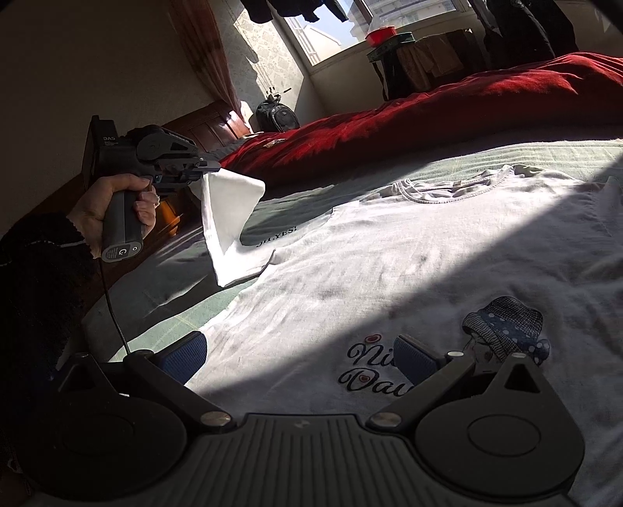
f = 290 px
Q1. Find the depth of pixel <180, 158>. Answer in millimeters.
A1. Roughly 323 millimeters.

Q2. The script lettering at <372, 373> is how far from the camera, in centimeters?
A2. Roughly 20.0 centimeters.

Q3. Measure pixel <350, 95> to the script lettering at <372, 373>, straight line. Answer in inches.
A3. Roughly 103.5 inches.

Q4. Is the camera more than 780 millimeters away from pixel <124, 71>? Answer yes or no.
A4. Yes.

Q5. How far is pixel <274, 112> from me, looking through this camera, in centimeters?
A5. Roughly 185.7 centimeters.

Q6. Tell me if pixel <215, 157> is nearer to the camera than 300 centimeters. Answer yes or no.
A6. Yes.

